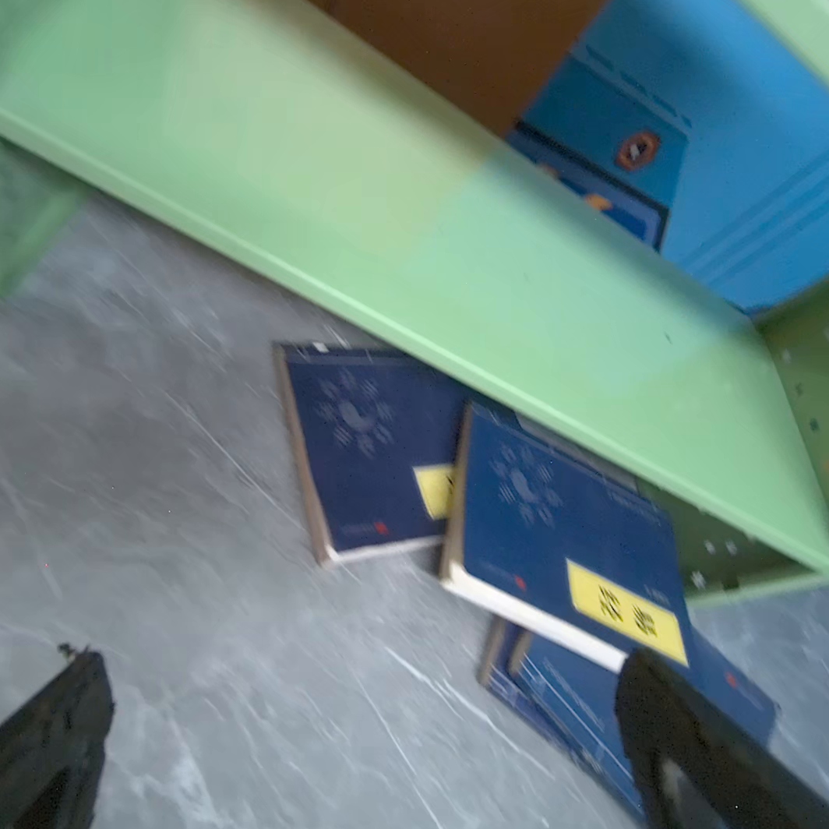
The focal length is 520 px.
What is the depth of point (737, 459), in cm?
31.4
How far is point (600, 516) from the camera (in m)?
0.376
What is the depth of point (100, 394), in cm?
27.8
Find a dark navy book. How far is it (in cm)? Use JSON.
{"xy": [373, 408], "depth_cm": 34.9}
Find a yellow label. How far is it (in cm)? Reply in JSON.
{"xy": [628, 613], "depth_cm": 33.6}
